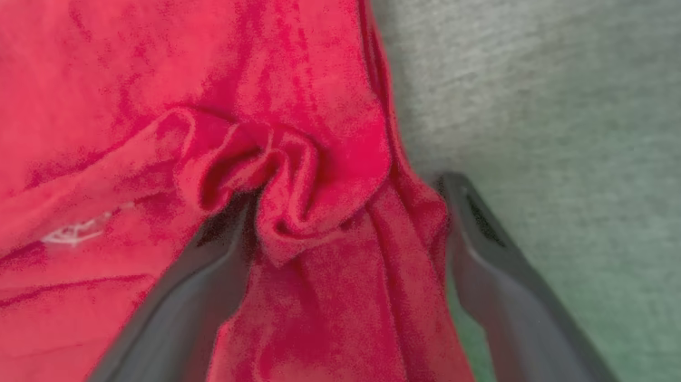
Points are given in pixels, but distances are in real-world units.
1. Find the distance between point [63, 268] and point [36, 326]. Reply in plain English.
I'd say 20 mm.
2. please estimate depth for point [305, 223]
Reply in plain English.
Approximately 84 mm.
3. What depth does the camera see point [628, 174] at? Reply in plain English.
Around 70 mm.
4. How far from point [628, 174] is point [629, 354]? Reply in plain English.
I get 32 mm.
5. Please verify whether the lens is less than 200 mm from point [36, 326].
Yep.
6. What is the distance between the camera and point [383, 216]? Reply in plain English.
86 mm or so.
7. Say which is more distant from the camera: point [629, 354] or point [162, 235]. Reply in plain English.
Farther: point [162, 235]
